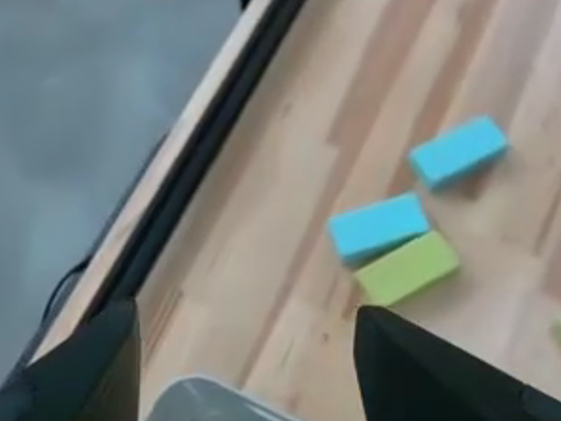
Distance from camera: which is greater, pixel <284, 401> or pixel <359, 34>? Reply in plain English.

My answer is pixel <359, 34>.

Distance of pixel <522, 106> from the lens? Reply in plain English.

46.6cm, roughly.

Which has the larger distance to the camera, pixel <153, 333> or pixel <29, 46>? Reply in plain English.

pixel <29, 46>

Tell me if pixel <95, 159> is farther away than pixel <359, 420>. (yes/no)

Yes.

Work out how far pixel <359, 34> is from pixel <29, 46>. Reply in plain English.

I get 143.9cm.

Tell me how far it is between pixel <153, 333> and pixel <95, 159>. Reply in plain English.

About 116.5cm, straight-line.

